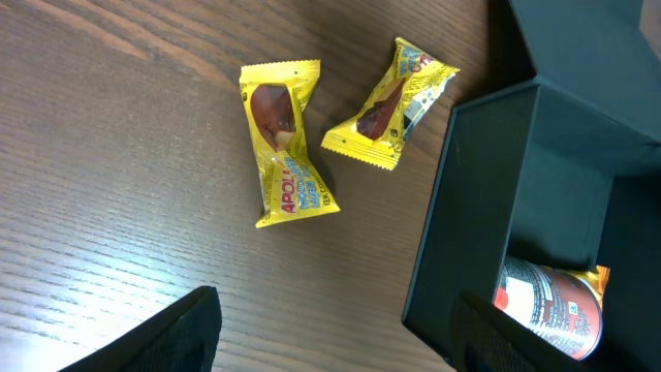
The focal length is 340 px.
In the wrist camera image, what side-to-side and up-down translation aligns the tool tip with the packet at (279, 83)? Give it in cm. left by 3.4 cm and up by 3.7 cm
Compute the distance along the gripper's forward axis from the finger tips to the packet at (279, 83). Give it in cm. 15.1 cm
